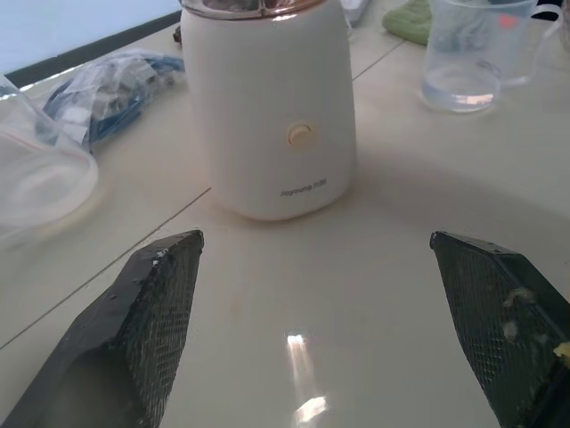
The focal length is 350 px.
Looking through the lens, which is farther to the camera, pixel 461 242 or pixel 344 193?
pixel 344 193

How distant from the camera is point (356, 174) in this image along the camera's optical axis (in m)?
0.34

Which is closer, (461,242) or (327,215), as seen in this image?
(461,242)

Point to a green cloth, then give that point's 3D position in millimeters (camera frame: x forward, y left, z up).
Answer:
[398, 17], at (553, -183, 311)

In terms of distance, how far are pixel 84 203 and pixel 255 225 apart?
17.4 cm

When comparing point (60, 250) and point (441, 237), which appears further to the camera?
point (60, 250)

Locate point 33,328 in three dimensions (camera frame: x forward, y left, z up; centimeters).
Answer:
(25.5, 18.4, -8.5)

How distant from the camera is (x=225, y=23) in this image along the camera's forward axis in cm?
21.3

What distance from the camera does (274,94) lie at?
22.6cm

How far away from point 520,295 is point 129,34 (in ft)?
2.65

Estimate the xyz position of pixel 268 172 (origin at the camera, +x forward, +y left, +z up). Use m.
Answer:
(0.260, 0.011, 0.030)

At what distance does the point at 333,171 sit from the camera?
0.28 metres

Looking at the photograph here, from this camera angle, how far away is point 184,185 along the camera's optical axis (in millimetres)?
346

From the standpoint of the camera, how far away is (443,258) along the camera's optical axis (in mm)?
95

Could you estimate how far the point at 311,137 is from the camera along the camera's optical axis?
0.817 ft

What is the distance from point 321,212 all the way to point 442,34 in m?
0.25

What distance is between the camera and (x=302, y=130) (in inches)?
9.57
